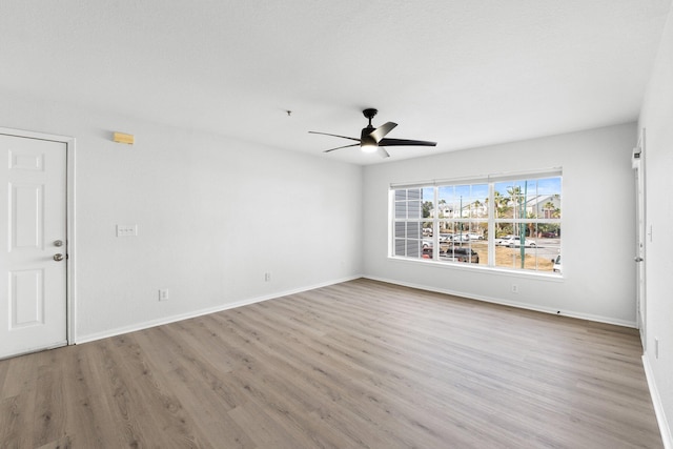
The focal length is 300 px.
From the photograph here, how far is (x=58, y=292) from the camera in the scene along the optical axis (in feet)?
10.3

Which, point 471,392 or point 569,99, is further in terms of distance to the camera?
point 569,99

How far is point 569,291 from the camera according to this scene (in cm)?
410

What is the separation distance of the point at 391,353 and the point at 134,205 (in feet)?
11.1

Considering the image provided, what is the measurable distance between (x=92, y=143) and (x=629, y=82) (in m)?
5.28

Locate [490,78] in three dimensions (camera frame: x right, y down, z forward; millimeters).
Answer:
(1303, -1236, 2549)

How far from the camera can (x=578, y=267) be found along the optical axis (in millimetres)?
4031

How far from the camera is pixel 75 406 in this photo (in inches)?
84.4

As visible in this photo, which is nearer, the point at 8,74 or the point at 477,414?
the point at 477,414

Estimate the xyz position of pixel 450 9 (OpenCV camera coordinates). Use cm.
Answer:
(66, -123, 173)

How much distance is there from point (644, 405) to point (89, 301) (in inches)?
198

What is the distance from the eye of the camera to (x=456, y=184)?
528cm

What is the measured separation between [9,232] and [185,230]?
1597 millimetres

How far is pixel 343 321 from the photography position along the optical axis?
3.90 meters

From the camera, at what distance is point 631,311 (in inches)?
145

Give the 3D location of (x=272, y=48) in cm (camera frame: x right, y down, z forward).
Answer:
(-45, -124, 213)

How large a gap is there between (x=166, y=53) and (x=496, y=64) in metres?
2.48

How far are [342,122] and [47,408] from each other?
3650 millimetres

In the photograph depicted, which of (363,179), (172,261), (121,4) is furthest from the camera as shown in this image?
(363,179)

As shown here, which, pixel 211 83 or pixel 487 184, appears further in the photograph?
pixel 487 184

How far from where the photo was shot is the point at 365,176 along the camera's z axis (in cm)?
658

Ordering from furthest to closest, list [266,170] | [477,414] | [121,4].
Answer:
[266,170] → [477,414] → [121,4]

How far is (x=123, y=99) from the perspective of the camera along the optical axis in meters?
3.02
